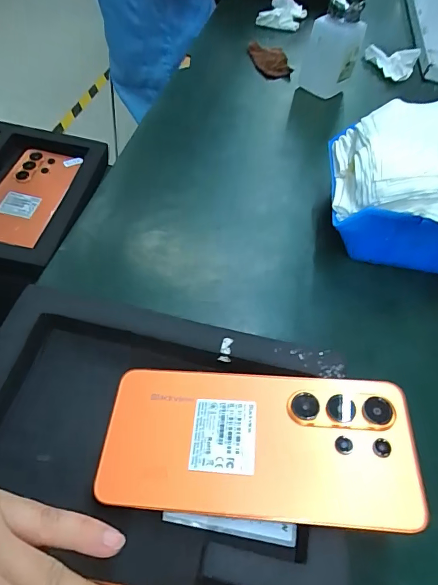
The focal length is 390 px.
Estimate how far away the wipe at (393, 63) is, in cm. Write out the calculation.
Edge pixels: (364, 55), (417, 60)
Actual size ≈ 7.8 cm
Apparent size = √((417 - 364)² + (60 - 55)²) = 53 px
Distance = focal length × actual size / apparent size = 390 × 7.8 / 53 = 57.4 cm
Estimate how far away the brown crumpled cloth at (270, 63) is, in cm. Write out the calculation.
Edge pixels: (250, 58), (293, 69)
Actual size ≈ 6.2 cm
Apparent size = √((293 - 250)² + (69 - 58)²) = 44 px
Distance = focal length × actual size / apparent size = 390 × 6.2 / 44 = 55.0 cm
